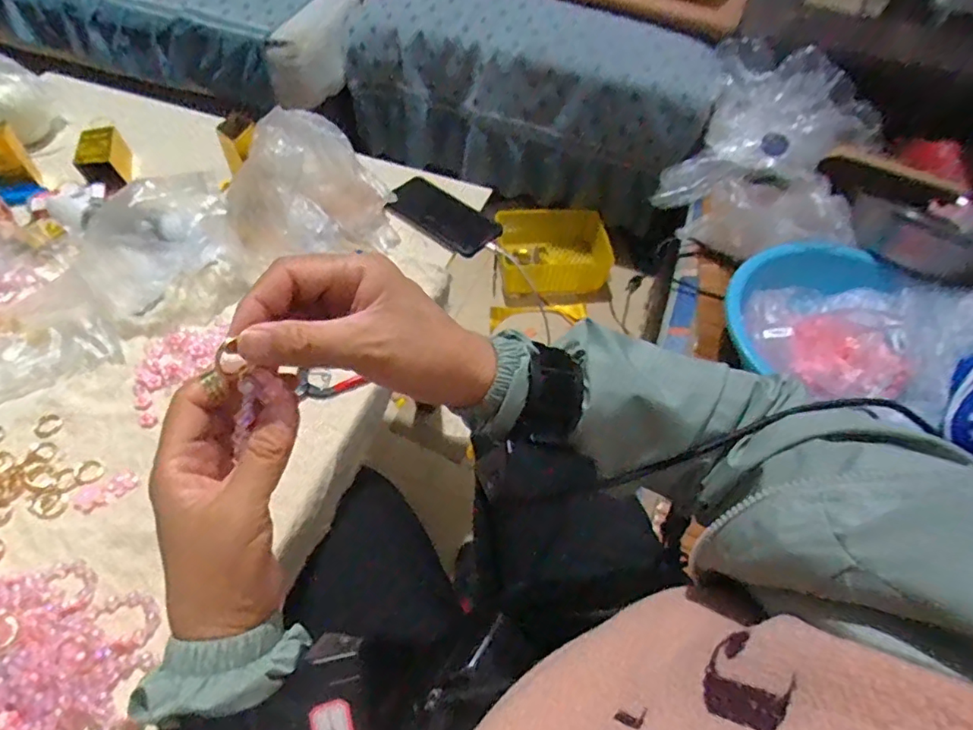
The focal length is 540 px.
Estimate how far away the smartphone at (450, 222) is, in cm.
71.8
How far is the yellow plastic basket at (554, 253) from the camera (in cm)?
133.8
